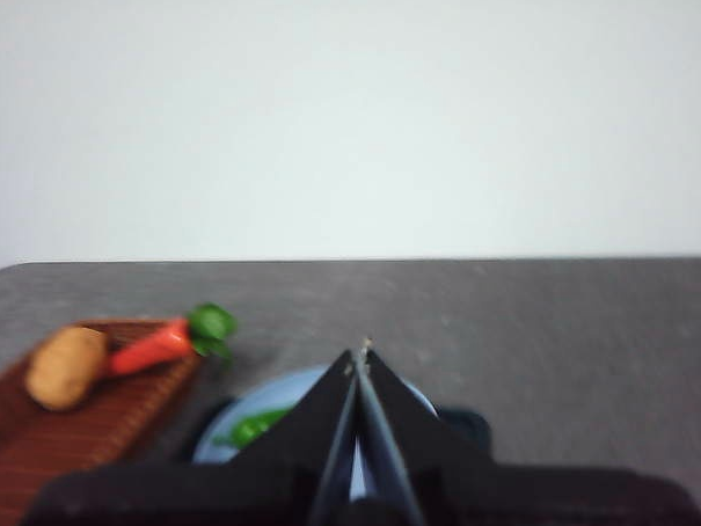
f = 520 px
Say how far the point at (211, 134) is from the point at (45, 190). Measure in centimeters. Roughly is fine. -> About 33 cm, straight-line.
Is the point at (189, 280) further away from the camera than the point at (401, 403)? -> Yes.
The point at (206, 213) nearer to the lens than the point at (352, 108)? -> No.
Depth check: is the point at (323, 143) in front of the point at (45, 190) from the camera's point of view? -> Yes.
Between the point at (206, 213) and the point at (401, 403), what's the distance? Measure in centimeters. Roughly is fine. -> I'd say 81 cm.
From the camera's point of view, is the point at (211, 134) more than 34 cm away? -> Yes.
